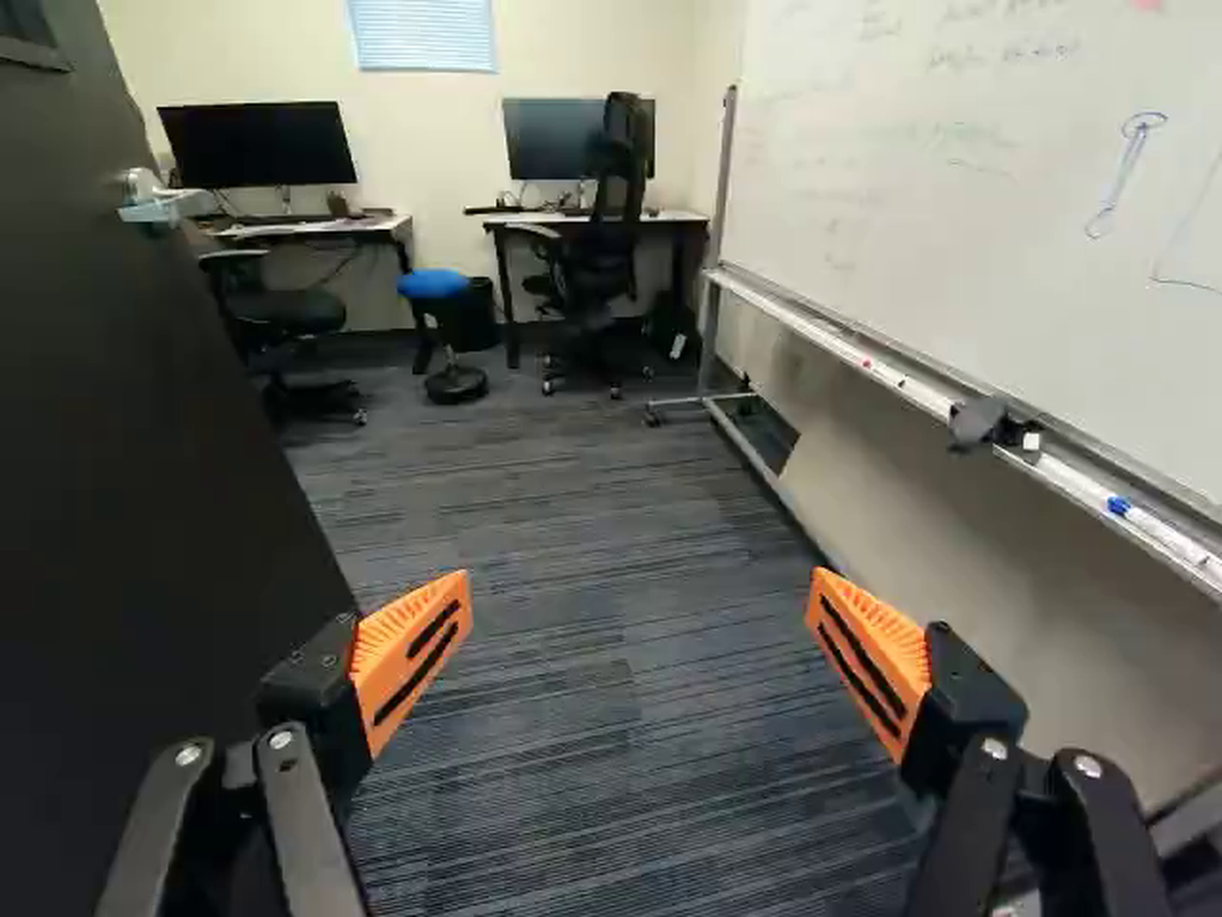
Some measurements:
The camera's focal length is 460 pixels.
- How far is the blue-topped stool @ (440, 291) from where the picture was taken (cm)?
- roughly 200.2 cm
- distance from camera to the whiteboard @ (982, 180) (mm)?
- roughly 746 mm
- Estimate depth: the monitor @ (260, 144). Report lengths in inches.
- roughly 86.3 in
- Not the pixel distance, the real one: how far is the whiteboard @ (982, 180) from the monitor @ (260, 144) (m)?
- roughly 3.041 m
